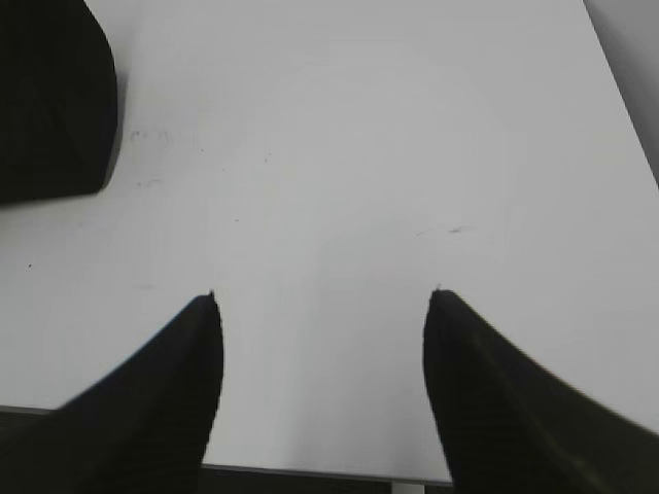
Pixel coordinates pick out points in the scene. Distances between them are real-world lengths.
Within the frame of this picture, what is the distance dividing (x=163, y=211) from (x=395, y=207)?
0.600 feet

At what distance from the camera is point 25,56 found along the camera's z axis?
32.7 cm

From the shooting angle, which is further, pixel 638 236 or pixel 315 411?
pixel 638 236

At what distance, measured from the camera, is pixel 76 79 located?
38.1 cm

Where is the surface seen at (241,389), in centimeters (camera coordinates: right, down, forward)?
(-5.7, 10.2, 32.0)

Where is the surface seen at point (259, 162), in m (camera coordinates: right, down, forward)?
(-0.061, -0.056, 0.425)

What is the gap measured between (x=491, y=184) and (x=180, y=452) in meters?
0.368

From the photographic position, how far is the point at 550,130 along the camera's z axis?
44.8cm

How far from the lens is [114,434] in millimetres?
66

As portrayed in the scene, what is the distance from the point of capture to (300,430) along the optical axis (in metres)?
0.307

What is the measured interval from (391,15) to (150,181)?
31.0cm

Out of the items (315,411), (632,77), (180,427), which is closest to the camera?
(180,427)

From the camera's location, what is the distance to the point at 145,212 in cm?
39.6

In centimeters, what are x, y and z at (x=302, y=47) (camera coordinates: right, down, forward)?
(-3.0, -18.2, 51.0)

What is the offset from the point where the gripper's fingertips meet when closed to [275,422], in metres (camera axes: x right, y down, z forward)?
(-0.033, 0.093, 0.188)

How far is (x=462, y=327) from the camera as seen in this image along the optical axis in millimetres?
99

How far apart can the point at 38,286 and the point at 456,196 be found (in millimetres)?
318

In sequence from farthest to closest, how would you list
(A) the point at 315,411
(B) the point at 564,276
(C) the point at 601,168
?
(C) the point at 601,168 > (B) the point at 564,276 > (A) the point at 315,411

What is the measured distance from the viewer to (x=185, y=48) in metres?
0.507

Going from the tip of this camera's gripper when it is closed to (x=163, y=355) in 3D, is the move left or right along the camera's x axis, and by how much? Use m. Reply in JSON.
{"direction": "left", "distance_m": 0.028}

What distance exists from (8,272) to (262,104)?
243 mm

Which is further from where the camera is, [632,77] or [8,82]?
[632,77]

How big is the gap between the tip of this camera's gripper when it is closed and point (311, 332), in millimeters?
225

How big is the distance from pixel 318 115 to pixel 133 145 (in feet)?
0.533

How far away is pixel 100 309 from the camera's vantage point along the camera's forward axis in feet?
1.150

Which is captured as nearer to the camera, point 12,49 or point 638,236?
point 12,49

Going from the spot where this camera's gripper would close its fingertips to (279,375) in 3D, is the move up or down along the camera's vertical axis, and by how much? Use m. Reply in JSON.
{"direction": "down", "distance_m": 0.069}
